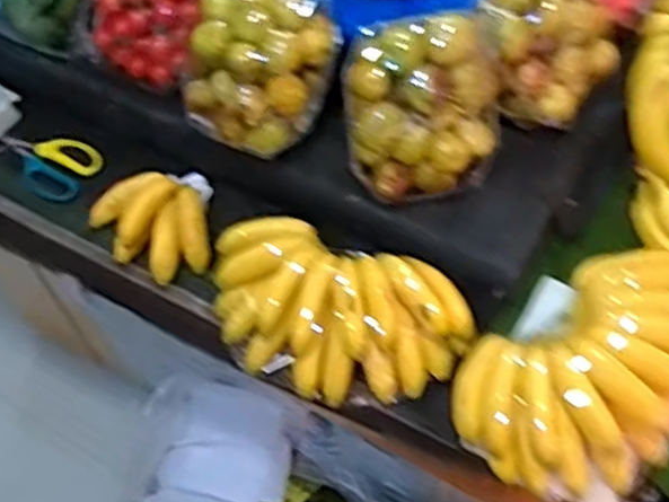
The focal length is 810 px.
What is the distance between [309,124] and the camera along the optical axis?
821mm

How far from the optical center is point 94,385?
181.0 centimetres

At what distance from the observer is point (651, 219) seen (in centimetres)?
82.0

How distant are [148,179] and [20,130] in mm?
224

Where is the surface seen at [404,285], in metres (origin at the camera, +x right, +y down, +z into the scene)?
(0.065, 0.036, 0.761)

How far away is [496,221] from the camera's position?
0.808m

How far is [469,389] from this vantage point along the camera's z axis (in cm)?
71.3

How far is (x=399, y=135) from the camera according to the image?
759mm

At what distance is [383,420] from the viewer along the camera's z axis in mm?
752

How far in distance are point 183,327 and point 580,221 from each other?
454mm

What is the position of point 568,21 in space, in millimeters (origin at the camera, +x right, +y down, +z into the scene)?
(213, -204, 773)

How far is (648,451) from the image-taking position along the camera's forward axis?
27.03 inches

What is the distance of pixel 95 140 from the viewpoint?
38.44 inches

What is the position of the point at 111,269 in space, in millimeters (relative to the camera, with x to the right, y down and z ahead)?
(-238, 23, 872)

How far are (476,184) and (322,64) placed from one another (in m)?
0.187

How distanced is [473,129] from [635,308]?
0.222 meters

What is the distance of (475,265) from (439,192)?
80mm
